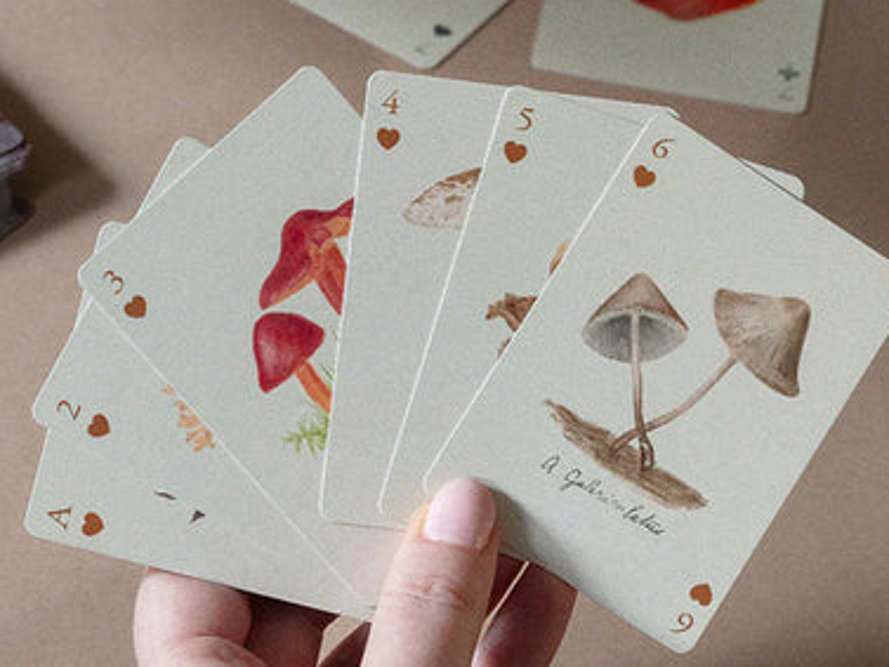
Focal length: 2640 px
- What's the depth to the playing card at (255,300)?
- 21.2 inches
- I'm trying to tell which is farther from the camera, point (883,86) or point (444,194).
- Point (883,86)
- Of point (369,12) and point (279,147), which lies nearer to the camera?
- Point (279,147)
- What is the direct line distance between point (444,194) and the playing card at (255,300)?
- 1.7 inches
